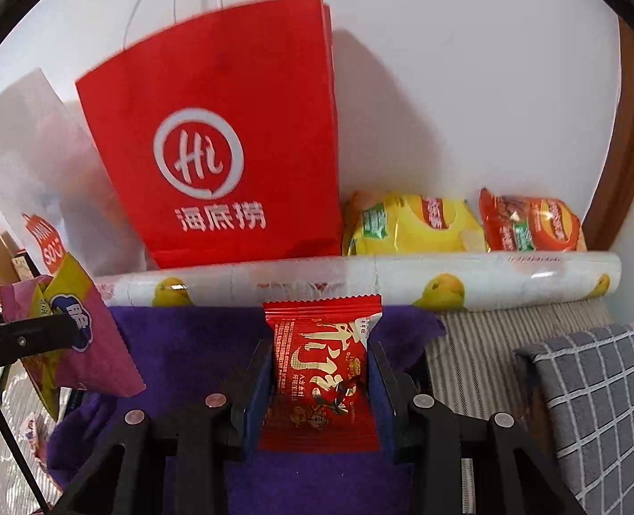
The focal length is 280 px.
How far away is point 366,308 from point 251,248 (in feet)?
0.572

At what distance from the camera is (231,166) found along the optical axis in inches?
8.26

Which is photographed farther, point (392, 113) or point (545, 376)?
point (392, 113)

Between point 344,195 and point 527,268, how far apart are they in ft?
0.779

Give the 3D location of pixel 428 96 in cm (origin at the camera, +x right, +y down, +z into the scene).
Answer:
(12.7, -18.9, 26.1)

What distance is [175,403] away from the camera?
0.194 metres

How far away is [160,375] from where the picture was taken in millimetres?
215

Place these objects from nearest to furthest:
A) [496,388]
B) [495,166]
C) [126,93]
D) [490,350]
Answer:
[126,93]
[496,388]
[490,350]
[495,166]

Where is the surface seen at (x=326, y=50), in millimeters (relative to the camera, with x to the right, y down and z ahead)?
(6, -141, 149)

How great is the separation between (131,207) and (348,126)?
0.258 m

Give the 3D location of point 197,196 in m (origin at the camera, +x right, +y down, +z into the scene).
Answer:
(-0.109, -0.057, 0.231)

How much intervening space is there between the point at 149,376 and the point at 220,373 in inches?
3.14

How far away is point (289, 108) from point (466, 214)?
0.236m

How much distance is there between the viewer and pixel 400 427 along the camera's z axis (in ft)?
0.210

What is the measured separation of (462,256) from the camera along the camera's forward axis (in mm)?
224

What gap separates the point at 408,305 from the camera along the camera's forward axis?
0.219 meters

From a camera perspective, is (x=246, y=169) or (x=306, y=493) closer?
(x=306, y=493)

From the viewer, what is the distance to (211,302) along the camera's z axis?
0.233m

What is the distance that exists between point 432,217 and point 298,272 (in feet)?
0.539

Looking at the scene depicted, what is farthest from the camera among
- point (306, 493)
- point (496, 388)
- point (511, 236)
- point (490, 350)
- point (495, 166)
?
point (495, 166)

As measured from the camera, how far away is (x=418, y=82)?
25.2 centimetres

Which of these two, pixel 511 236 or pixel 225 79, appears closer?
pixel 225 79

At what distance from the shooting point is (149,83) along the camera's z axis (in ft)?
0.510
